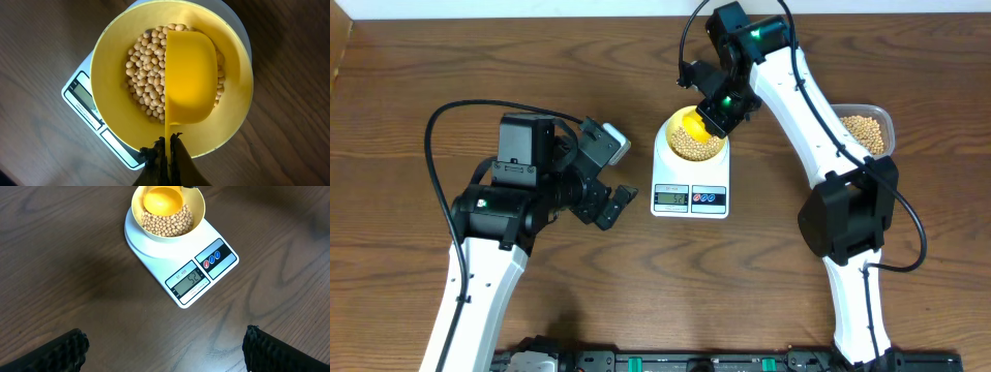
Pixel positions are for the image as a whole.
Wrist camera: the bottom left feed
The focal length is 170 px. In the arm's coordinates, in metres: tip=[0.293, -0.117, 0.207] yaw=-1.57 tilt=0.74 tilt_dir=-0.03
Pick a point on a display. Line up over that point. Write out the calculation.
Display: at (190, 279)
Spot straight below the gripper: (162, 331)
Gap right in the image: about 0.050 m
Gap up in the image: about 0.092 m
Image right, in the arm's axes = (cos(yaw), sin(yaw)) = (cos(-1.57), sin(-1.57)) = (0.001, -1.000)
Image up, in the arm's axes = (-sin(yaw), cos(yaw)) = (1.000, 0.001)
Move = gap right * image right + gap up * image up = 0.050 * (0.001, -1.000) + 0.092 * (1.000, 0.001) = (0.092, -0.050) m
New position = tip + move = (0.293, -0.117) + (0.092, -0.050) = (0.385, -0.167) m
Length of the move = sqrt(0.092^2 + (-0.050)^2) = 0.105 m
Lined up already (within 0.02 m)? 0.105 >= 0.02, so no
